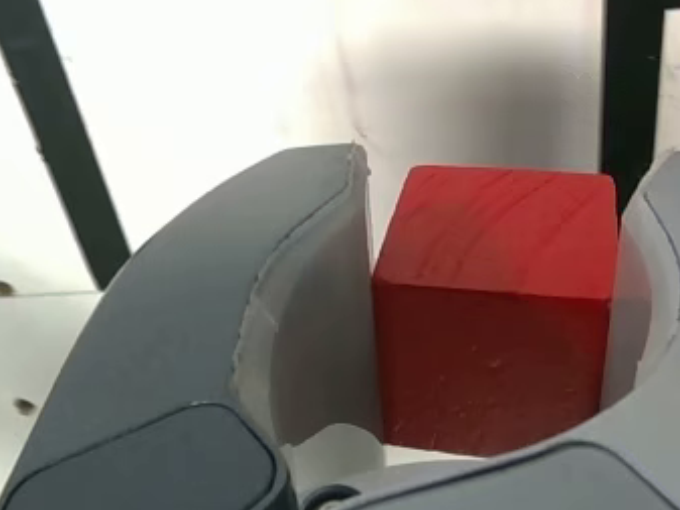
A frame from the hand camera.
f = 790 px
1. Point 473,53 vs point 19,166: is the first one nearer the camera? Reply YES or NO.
YES
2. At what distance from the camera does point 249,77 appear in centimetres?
25.2
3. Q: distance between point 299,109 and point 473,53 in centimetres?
5.9
